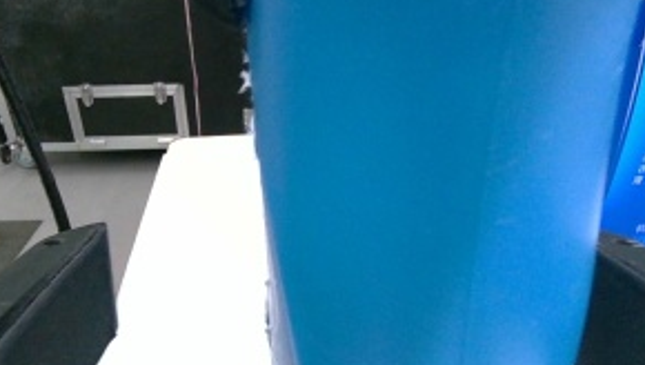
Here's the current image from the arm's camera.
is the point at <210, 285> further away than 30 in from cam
no

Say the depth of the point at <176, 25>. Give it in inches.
62.4 in

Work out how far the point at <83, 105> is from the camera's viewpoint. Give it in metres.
1.650 m

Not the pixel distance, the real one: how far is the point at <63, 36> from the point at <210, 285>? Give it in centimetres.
156.8 cm

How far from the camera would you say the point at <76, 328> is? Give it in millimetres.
78 mm

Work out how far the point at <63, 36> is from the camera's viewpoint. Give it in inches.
60.7 in

